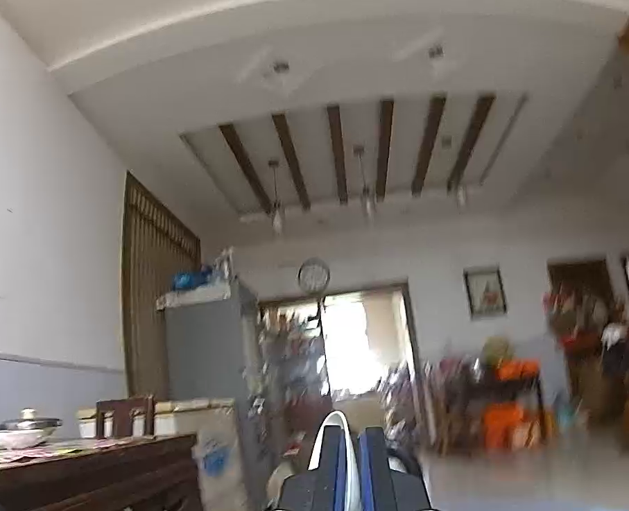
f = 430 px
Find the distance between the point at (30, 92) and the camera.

5.9 feet

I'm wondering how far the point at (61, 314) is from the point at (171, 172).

5.4 feet

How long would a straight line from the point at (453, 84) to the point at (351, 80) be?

2.3 feet

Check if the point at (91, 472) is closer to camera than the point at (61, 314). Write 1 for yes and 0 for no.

1

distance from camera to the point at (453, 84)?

8.7 feet

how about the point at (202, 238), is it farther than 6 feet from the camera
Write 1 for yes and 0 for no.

1

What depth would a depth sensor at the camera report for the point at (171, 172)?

10.7 feet

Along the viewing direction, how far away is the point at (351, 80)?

8.4 feet

